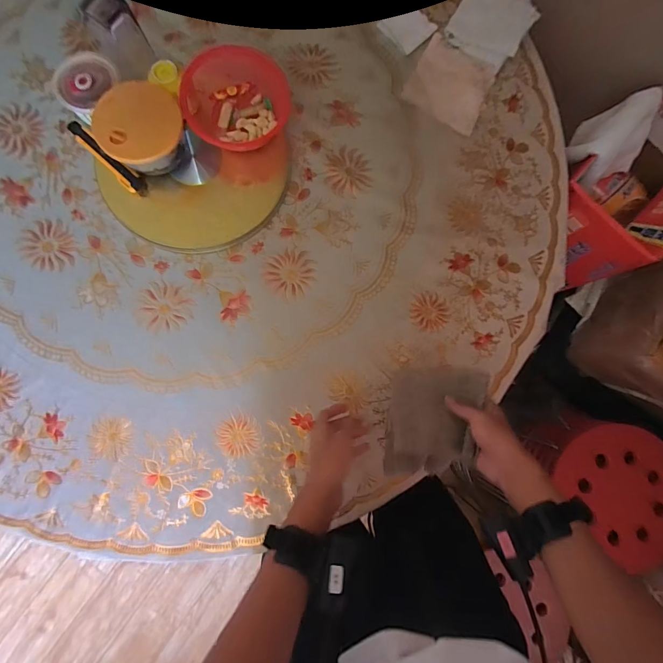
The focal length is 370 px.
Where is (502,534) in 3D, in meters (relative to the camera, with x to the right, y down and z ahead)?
(0.193, 0.228, 0.412)

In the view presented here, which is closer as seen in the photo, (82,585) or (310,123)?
(310,123)

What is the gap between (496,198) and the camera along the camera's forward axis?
683mm

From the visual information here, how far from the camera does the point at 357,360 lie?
24.97 inches

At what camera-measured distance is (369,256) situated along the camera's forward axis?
658 mm

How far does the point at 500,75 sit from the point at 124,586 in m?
1.735

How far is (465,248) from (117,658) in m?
1.601

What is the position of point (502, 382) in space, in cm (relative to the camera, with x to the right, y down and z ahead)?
(30.1, 8.9, 64.4)

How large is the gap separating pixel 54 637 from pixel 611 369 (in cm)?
178.0

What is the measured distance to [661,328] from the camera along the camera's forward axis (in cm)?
68.8

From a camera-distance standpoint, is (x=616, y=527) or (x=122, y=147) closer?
(x=122, y=147)

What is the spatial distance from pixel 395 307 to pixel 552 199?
36.8cm

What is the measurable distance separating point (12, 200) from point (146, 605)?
1.249 m

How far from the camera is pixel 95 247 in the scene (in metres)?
0.623

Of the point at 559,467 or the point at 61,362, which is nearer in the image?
the point at 61,362

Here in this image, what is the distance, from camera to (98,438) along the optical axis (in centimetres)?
59.0

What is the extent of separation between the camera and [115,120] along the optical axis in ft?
1.789

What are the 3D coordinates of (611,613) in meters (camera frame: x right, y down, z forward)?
(0.249, 0.251, 0.327)

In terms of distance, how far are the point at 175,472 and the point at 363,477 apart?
30.5 cm

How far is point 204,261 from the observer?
631 millimetres

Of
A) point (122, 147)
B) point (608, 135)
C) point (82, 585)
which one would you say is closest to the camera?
point (122, 147)

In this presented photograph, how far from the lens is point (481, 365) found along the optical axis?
64.3 cm

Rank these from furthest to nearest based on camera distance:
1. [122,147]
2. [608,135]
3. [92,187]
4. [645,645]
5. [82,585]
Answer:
[82,585], [608,135], [92,187], [122,147], [645,645]
